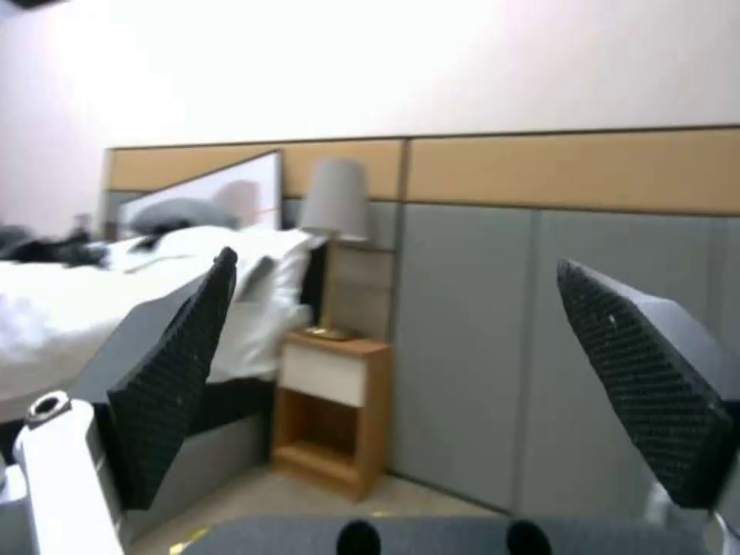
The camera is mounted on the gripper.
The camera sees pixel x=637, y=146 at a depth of 130.8 cm.
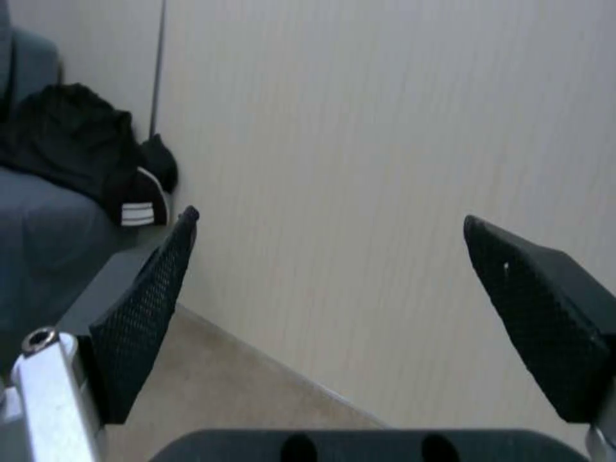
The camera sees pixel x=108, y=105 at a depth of 102.8 cm.
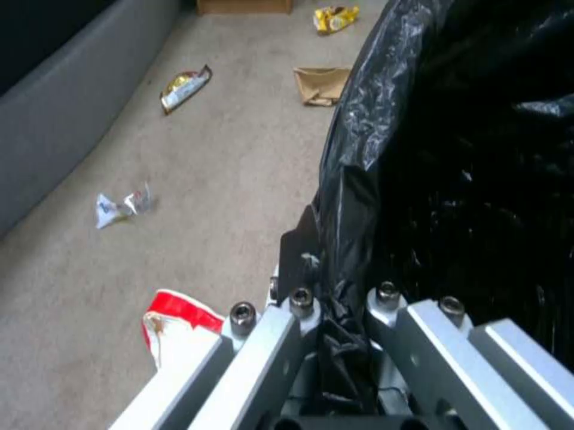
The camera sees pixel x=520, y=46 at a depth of 15.1 cm.
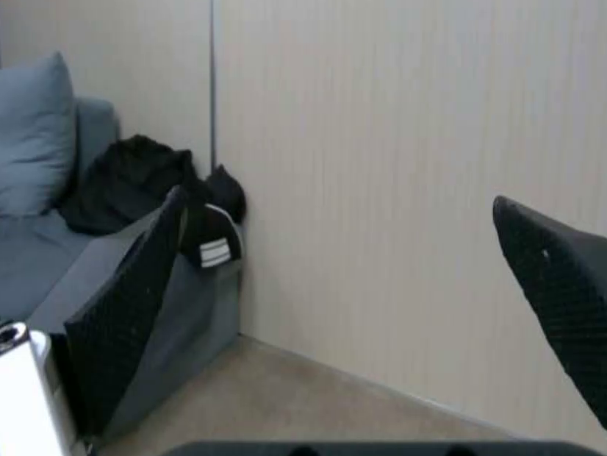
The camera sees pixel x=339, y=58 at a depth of 90.3 cm.
